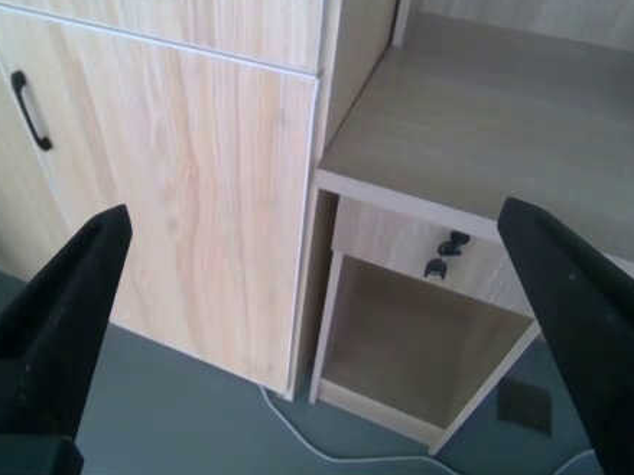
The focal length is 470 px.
[INFO] farther one between the point at x=282, y=169 and the cabinet door @ x=181, y=186: cabinet door @ x=181, y=186
[INFO] the point at x=304, y=403 to the cabinet door @ x=181, y=186 straight line (cm): 63
[INFO] far object the point at x=575, y=159 vs the point at x=607, y=23: point at x=607, y=23
[INFO] the point at x=379, y=344 farther than the point at x=49, y=176 by (cm): 26
[INFO] depth reading for the point at x=304, y=403 (cm): 108
[INFO] the point at x=122, y=48 distance to camera (cm): 54
[INFO] distance the point at x=607, y=23 to the point at x=575, y=159 (cm): 31
